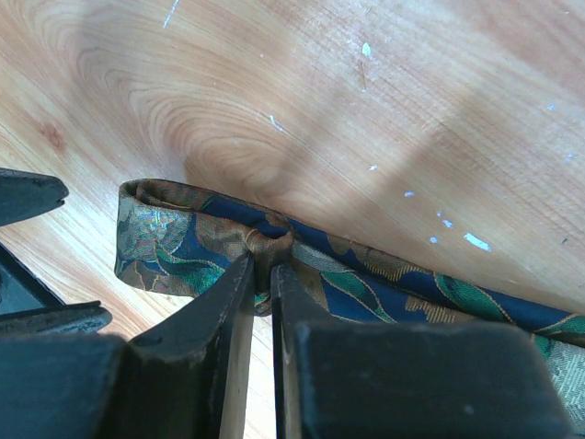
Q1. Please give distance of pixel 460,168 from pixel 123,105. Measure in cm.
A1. 13.7 cm

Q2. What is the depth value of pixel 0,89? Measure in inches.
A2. Close to 7.8 in.

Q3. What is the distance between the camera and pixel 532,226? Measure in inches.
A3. Its depth is about 4.8 in.

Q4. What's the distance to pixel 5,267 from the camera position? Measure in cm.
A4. It's roughly 27.4 cm from the lens.

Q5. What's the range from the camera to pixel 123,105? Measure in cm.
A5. It's roughly 16.7 cm from the lens.

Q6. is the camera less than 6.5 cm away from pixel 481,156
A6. no

